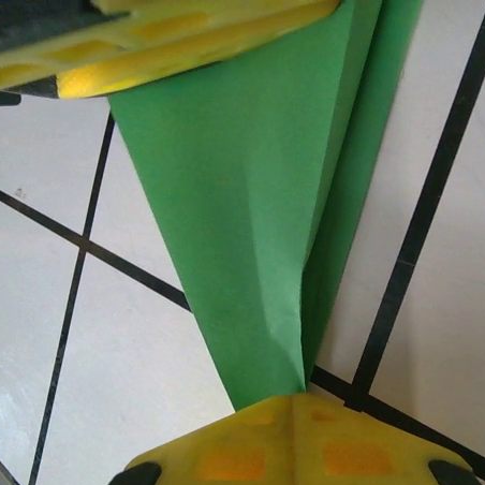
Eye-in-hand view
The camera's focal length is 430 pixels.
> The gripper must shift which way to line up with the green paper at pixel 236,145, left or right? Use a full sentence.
In the photo, the green paper at pixel 236,145 is found to the left of the gripper.
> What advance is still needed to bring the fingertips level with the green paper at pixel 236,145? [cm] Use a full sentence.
Ignoring sideways offset, the green paper at pixel 236,145 is ahead of the fingertips along the approach axis by 3.0 cm.
